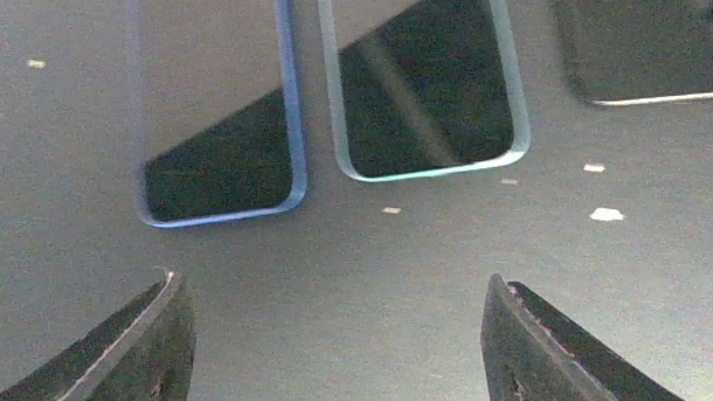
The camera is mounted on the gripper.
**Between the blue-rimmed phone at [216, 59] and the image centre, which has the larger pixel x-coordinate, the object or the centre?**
the centre

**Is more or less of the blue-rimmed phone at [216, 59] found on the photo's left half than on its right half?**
more

